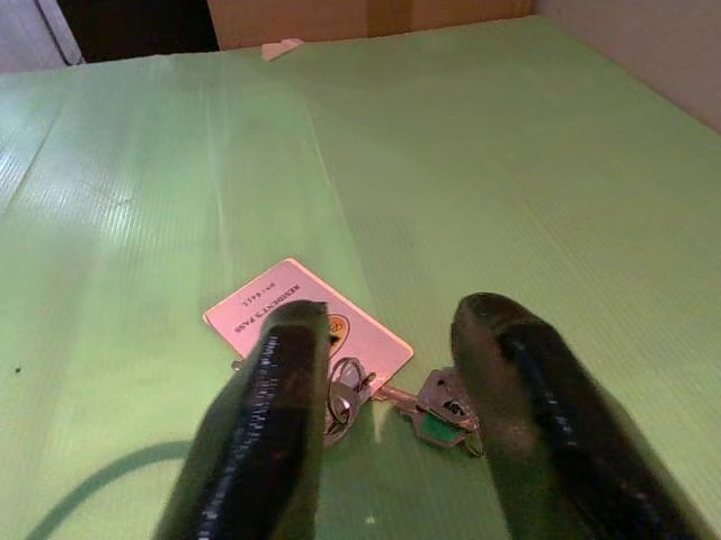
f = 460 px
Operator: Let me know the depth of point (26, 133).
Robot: 32.9 cm
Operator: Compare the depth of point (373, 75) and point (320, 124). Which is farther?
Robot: point (373, 75)
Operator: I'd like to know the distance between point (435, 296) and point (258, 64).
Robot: 30.1 cm
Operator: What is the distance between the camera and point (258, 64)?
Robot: 40.8 cm
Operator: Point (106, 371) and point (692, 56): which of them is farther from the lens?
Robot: point (692, 56)
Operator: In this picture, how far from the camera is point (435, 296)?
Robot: 22.1 cm
